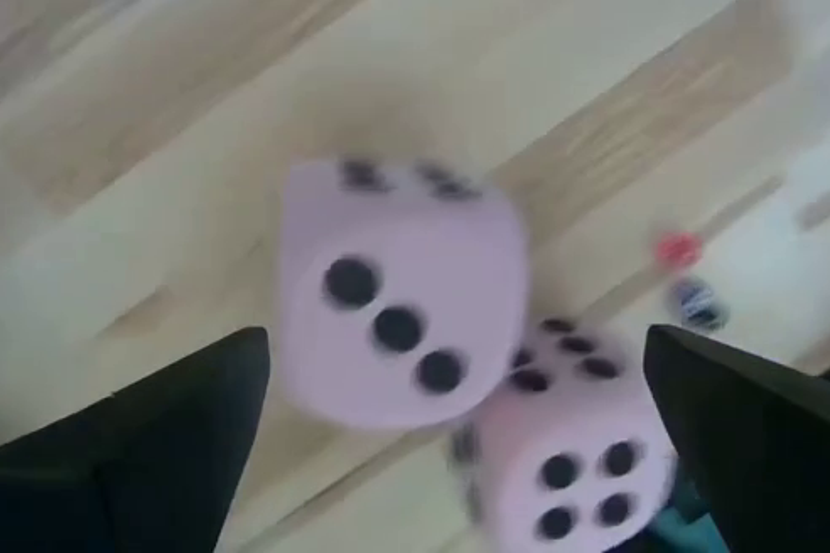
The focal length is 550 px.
Prompt: Are my fingertips within 0.02 meters of the pink die seen at (402, 238)?
1: No
2: Yes
Response: 1: No

